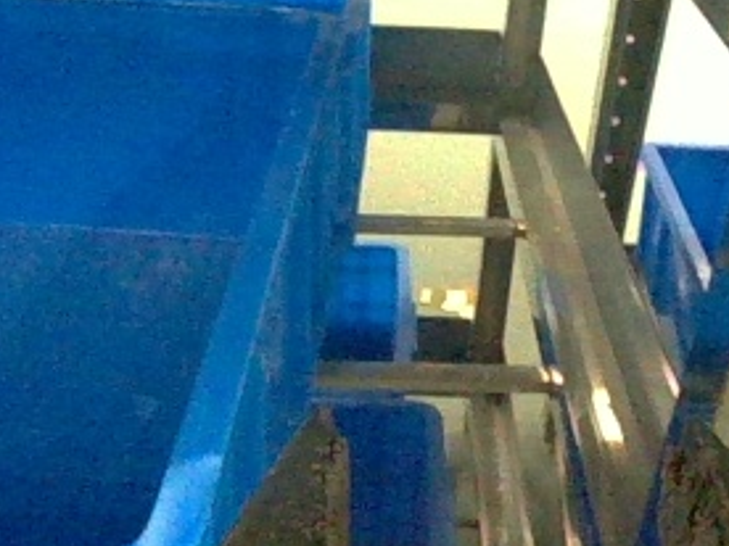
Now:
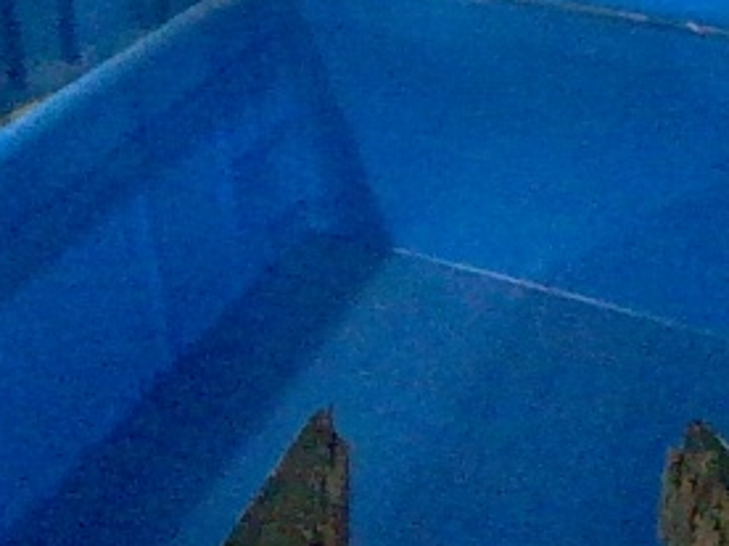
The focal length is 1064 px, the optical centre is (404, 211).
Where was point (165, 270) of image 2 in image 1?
out of view
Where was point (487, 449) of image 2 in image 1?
[50, 346]
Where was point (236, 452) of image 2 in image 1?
out of view
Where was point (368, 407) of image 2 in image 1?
out of view
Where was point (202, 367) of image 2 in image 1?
out of view
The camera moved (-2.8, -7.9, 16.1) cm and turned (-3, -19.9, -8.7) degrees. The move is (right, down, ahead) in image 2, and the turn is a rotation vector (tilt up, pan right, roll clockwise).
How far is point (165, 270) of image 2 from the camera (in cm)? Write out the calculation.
Match in image 1: out of view, so can't triangulate
Depth ≈ 49.2 cm
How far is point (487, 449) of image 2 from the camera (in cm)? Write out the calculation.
Match in image 1: (50, 346)
Lens distortion: small
Corrected for the turn = (50, 346) rotated by (3, 19.9, 8.7) degrees = (420, 259)
Disparity in y = 259 - 449 = -190 px
Pixels from centre = 259 - 211 = 48 px
Depth = (focal length * move down - pixels from centre * move ahead) / disparity = (1064 * (-7.9) - 48 * 16.1) / (-190) = (-8405.6 - 772.8) / (-190) = -9178.4 / (-190) = 48.3 cm
